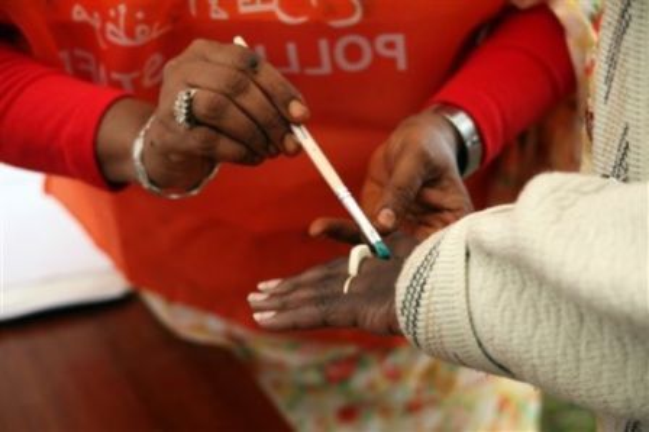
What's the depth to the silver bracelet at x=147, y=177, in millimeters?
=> 1076 mm
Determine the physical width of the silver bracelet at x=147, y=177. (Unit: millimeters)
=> 59 mm
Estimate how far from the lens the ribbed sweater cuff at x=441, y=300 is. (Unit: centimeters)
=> 86.1 cm
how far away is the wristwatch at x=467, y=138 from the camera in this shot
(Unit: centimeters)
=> 114.2 cm
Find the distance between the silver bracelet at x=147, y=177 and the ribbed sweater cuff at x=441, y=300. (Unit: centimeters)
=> 30.8 cm
